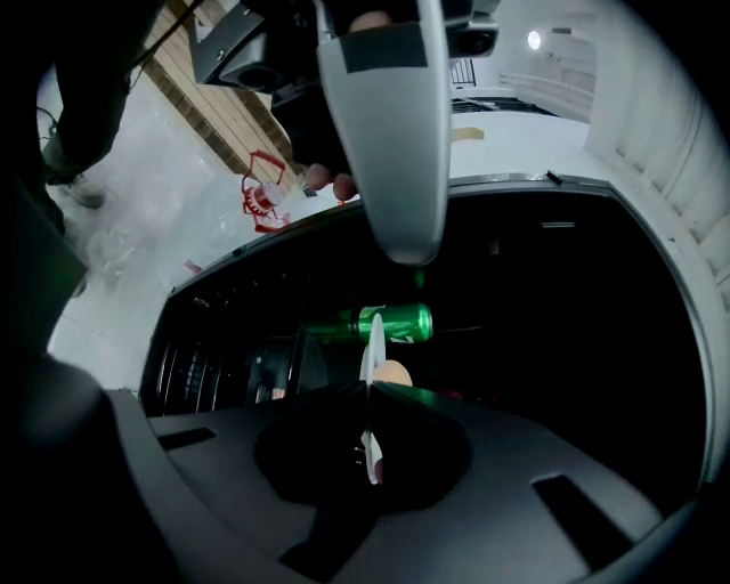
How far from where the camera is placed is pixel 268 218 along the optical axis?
0.344 meters

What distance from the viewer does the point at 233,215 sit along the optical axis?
1.061 feet

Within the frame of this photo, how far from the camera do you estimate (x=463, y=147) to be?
1.002 metres

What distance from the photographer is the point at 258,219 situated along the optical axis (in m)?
0.333

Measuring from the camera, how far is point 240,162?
0.640 meters

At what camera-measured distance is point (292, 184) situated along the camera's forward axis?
39.37 inches

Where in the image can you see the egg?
[396, 373]

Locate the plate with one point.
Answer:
(373, 341)
